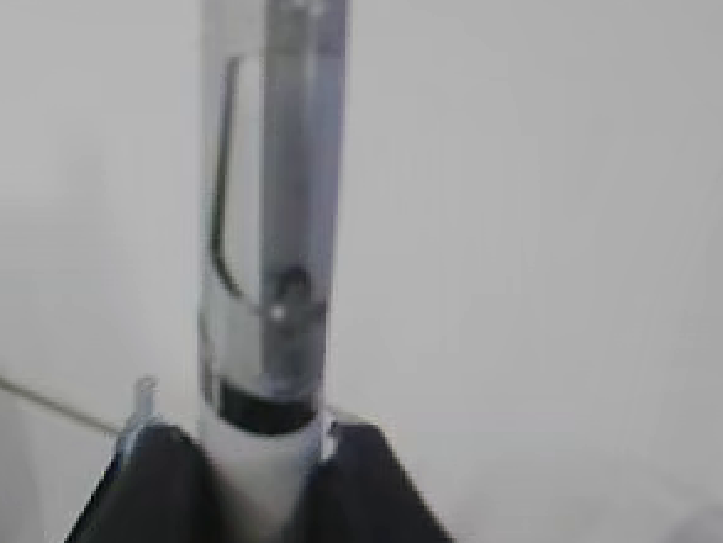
* **shallower of the surface at (383,97) and the surface at (161,265):** the surface at (161,265)
* **shallower of the surface at (472,99) and the surface at (334,391):** the surface at (334,391)
* **shallower of the surface at (270,512) and the surface at (714,398):** the surface at (270,512)
* **measured depth of the surface at (262,90):** 4 inches
* **Distance (the surface at (472,99), the surface at (161,265)):** 7 inches
* **distance from the surface at (383,97) to the surface at (714,398):** 8 inches
